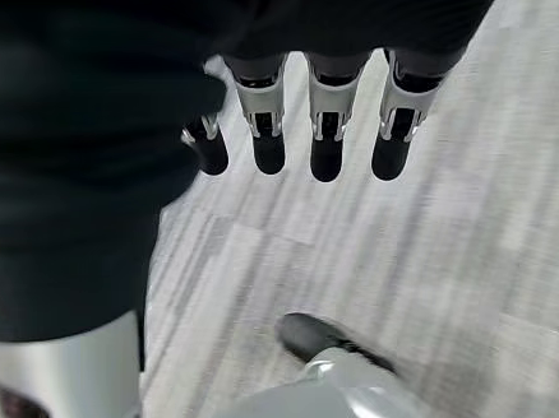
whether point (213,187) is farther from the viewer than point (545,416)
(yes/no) Yes.
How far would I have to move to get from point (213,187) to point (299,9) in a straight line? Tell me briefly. Straight line: 0.881 m.
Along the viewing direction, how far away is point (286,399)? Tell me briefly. Its depth is about 0.229 m.
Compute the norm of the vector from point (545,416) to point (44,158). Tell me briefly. roughly 0.635 m
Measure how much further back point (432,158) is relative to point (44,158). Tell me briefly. Roughly 0.650 m.
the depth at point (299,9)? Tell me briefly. Point (299,9) sits about 0.078 m away.
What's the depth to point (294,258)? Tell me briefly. Roughly 0.759 m from the viewpoint.
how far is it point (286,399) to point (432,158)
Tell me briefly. About 0.573 m apart.
